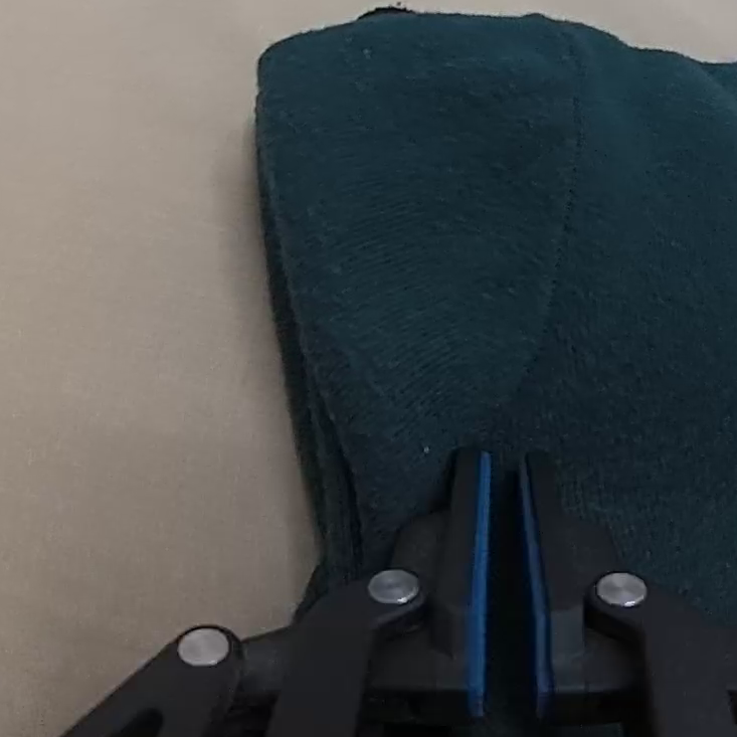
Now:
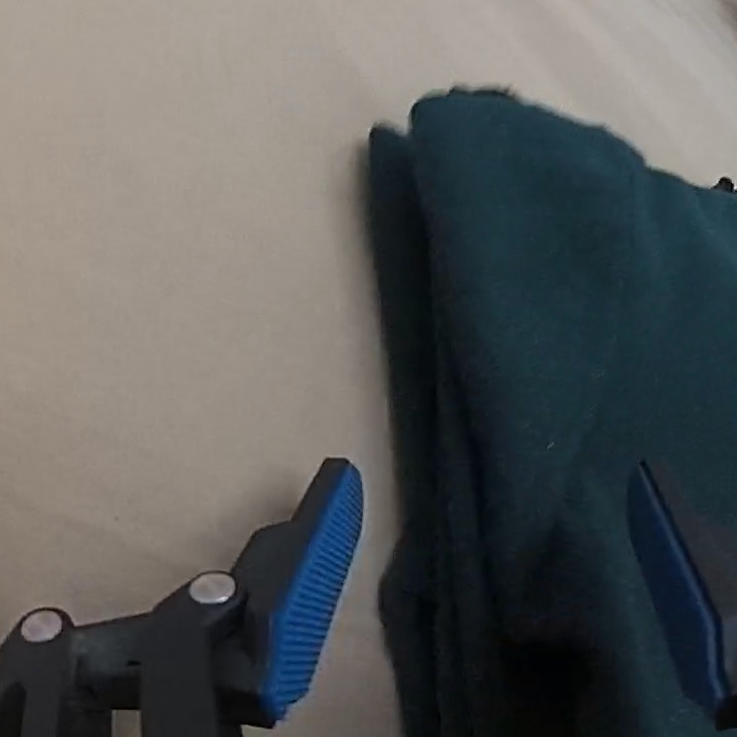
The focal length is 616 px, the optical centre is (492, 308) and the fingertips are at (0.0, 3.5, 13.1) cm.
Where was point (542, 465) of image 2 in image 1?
[417, 477]
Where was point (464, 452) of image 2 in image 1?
[333, 471]
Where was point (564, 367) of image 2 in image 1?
[462, 342]
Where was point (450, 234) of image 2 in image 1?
[286, 208]
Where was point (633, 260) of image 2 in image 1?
[587, 166]
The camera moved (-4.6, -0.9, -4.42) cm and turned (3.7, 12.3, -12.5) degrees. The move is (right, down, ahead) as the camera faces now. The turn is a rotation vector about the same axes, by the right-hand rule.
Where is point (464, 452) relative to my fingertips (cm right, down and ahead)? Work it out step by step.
Match in image 1: (333, 471)
Lens distortion: small
Corrected for the turn = (333, 471) rotated by (-3.7, -12.3, 12.5) degrees = (136, 473)
Disparity in x = 136 - 464 = -328 px
Pixels from centre = 136 - 492 = -356 px
Depth = (focal length * move right - pixels from centre * move ahead) / disparity = (616 * (-4.6) - (-356) * (-4.42)) / (-328) = (-2833.6 - 1573.52) / (-328) = -4407.12 / (-328) = 13.4 cm
Right of the camera = (x - centre x) * depth / focal length = (464 - 492) * 13.4 / 616 = -0.6 cm
Down from the camera = (y - centre y) * depth / focal length = (452 - 308) * 13.4 / 616 = 3.1 cm
Offset = (right, down, depth) - fingertips = (-0.6, 3.1, 13.4) - (0.0, 3.5, 13.1) = (-0.6, -0.4, 0.3) cm
Would closing now pinch that exact spot? yes
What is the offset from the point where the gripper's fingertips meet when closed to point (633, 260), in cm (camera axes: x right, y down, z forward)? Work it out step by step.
Match in image 1: (587, 166)
Lens distortion: small
Corrected for the turn = (587, 166) rotated by (-3.7, -12.3, 12.5) degrees = (478, 218)
Disparity in x = 478 - 633 = -155 px
Pixels from centre = 478 - 492 = -14 px
Depth = (focal length * move right - pixels from centre * move ahead) / disparity = (616 * (-4.6) - (-14) * (-4.42)) / (-155) = (-2833.6 - 61.88) / (-155) = -2895.48 / (-155) = 18.7 cm
Right of the camera ≈ 4.4 cm
Down from the camera ≈ -1.5 cm
Offset = (right, down, depth) - fingertips = (4.4, -1.5, 18.7) - (0.0, 3.5, 13.1) = (4.4, -5.0, 5.6) cm
Would closing now pinch that exact spot? no
